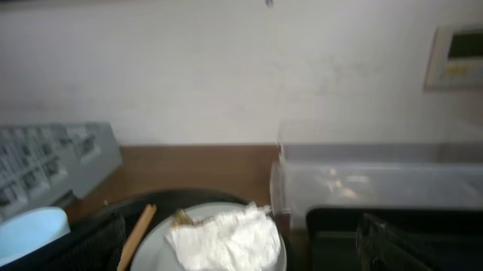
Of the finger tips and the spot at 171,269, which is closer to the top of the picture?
the finger tips
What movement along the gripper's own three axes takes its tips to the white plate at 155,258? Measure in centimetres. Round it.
left: 11 cm, down: 21 cm, forward: 15 cm
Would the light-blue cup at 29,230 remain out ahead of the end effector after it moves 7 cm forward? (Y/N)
Y
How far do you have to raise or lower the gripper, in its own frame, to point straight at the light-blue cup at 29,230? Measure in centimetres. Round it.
down: 15 cm
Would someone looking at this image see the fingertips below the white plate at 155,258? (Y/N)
N
